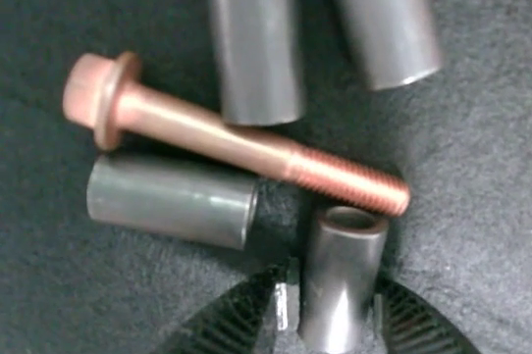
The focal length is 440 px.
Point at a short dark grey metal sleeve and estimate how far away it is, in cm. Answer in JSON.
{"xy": [339, 274], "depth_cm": 11.8}
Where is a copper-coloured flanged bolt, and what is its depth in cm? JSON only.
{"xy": [227, 136], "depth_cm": 11.8}
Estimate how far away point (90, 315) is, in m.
0.160
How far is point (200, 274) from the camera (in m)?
0.150
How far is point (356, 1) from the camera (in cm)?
10.5
